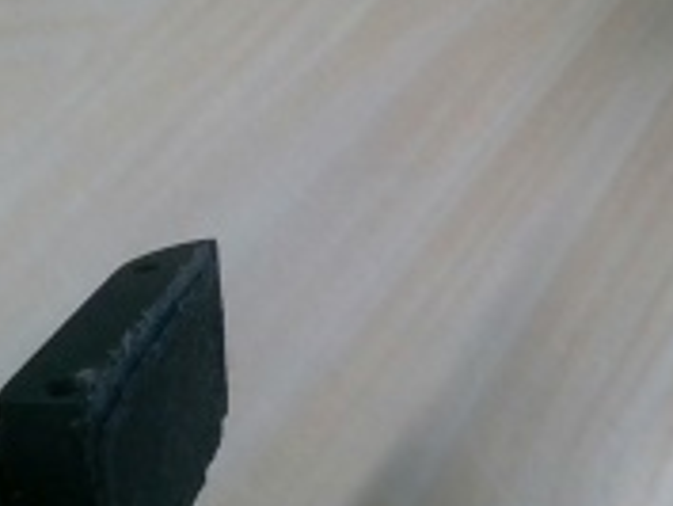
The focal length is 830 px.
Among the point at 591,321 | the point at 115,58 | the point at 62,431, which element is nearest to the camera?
the point at 62,431

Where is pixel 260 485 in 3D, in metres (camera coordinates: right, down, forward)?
(-0.014, 0.043, 0.155)

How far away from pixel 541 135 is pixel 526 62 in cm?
2.7

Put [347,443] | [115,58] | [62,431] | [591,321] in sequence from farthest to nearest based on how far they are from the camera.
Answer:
[115,58] → [591,321] → [347,443] → [62,431]

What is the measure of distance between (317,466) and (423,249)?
0.186ft

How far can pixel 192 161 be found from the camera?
0.196 metres

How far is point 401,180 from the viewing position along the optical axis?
0.655 feet

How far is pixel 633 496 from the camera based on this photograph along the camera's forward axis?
161 millimetres

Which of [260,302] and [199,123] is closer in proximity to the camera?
[260,302]

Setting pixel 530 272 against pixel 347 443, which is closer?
pixel 347 443

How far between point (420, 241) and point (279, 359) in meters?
0.044

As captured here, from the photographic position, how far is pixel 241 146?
0.200 meters

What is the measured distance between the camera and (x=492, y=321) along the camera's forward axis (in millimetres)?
181

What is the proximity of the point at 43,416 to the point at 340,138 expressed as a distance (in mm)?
146

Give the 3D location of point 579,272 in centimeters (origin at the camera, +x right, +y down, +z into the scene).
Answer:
(5.8, 0.5, 19.1)

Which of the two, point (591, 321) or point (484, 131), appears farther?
point (484, 131)

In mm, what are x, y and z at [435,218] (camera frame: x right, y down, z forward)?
(24, -8, 194)

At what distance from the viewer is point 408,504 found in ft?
0.512

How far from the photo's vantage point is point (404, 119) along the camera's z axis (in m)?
0.211

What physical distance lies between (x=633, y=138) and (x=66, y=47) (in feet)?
0.487

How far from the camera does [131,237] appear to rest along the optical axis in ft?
0.598

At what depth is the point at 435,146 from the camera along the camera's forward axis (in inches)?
8.16

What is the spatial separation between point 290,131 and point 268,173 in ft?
0.048
